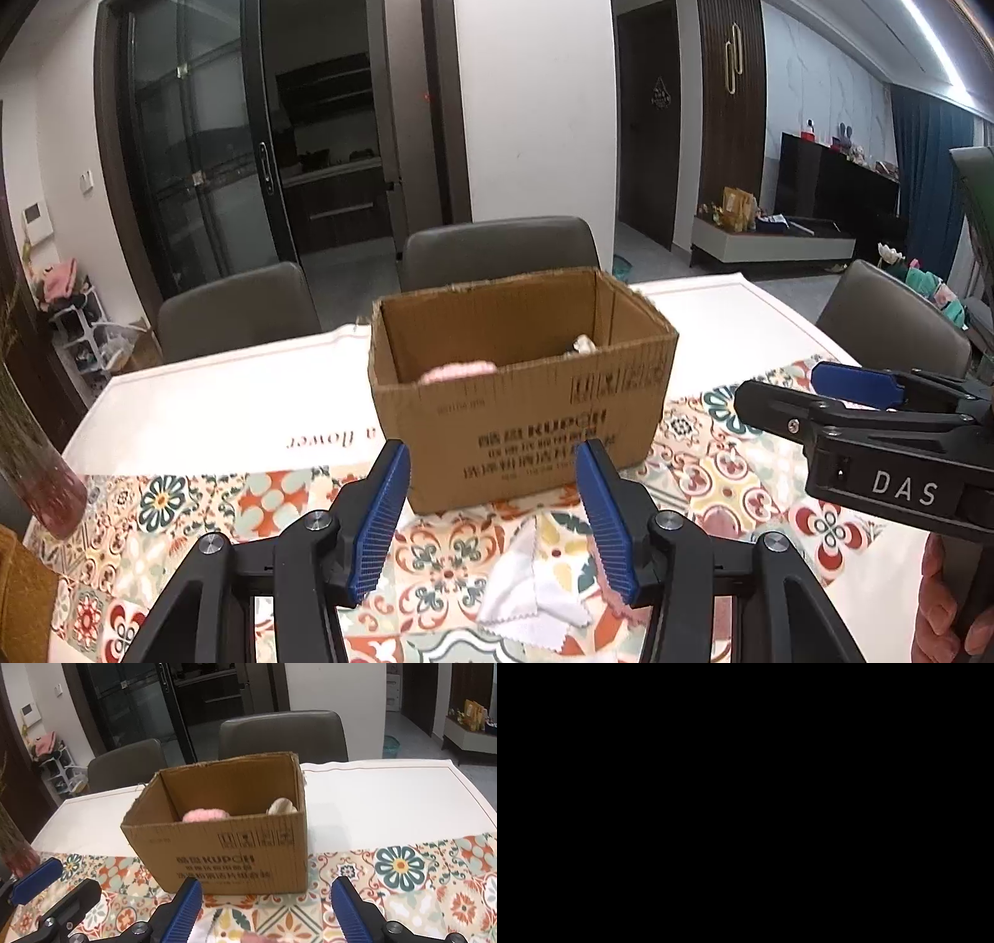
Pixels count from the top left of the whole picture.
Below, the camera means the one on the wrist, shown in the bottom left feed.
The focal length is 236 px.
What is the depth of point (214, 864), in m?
0.289
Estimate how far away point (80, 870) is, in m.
0.426
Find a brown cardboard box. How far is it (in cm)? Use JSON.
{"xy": [225, 849], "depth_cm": 26.6}
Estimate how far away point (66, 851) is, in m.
0.485
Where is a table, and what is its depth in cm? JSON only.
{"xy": [396, 799], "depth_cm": 44.7}
